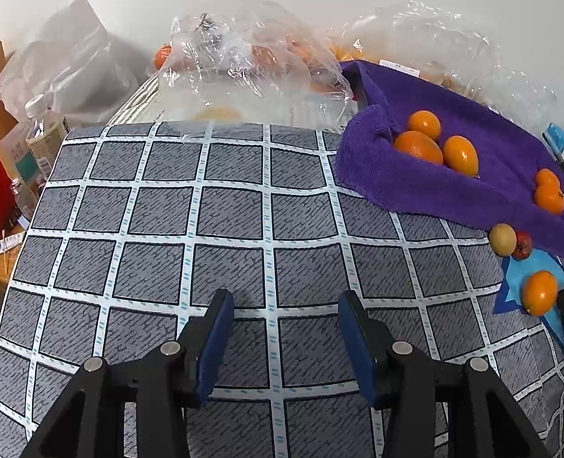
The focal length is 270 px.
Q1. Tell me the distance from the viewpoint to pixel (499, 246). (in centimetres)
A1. 15.0 centimeters

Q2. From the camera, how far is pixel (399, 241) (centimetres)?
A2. 15.6 centimeters

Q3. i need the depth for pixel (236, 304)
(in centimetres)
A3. 12.3 centimeters

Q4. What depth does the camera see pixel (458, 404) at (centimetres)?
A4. 5.3 centimeters

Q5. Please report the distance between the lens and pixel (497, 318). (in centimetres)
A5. 12.7 centimeters

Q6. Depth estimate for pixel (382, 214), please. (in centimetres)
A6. 16.8 centimeters

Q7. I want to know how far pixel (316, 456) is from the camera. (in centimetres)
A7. 8.2 centimeters

